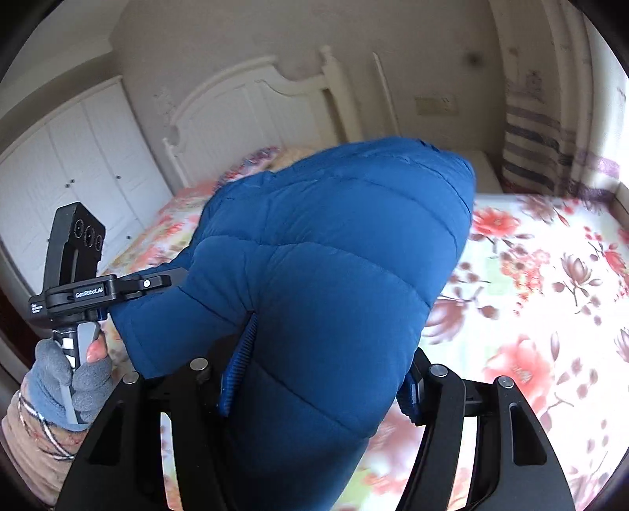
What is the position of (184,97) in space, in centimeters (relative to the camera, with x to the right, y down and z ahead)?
(-82.0, -100.1, 108.6)

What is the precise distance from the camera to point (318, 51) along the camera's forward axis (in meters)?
0.705

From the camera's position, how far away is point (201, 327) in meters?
0.110

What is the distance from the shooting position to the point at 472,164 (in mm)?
654

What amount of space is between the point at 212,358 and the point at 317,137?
41.87 inches

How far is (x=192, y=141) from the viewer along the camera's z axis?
4.156 ft

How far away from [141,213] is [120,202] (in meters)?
0.218

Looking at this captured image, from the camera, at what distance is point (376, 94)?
761 millimetres

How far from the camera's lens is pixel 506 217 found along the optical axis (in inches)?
9.98

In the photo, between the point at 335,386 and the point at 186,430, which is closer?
the point at 186,430

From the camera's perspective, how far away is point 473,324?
0.582 feet

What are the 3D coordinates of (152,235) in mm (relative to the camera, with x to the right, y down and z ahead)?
(-413, -61, 507)

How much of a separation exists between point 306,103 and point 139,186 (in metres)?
1.539

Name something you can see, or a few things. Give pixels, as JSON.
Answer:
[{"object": "grey-blue fingerless knitted glove", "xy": [59, 377]}]

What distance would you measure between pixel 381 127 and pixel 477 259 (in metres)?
0.821

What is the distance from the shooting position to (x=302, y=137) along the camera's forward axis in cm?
100.0

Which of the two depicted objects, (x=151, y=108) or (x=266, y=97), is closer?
(x=266, y=97)

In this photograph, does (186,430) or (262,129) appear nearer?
(186,430)
